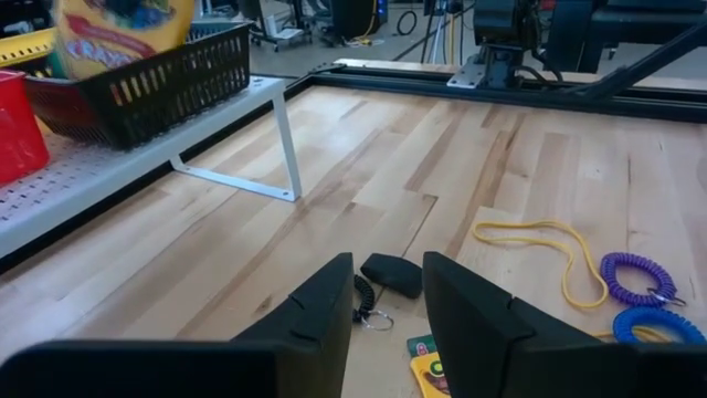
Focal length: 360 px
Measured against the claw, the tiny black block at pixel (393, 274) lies right.
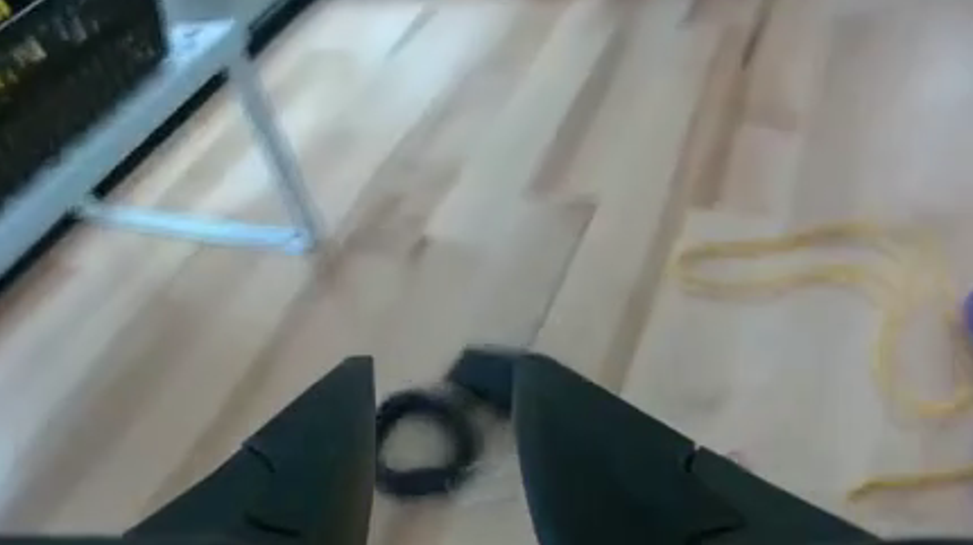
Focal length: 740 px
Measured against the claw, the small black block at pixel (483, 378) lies right.
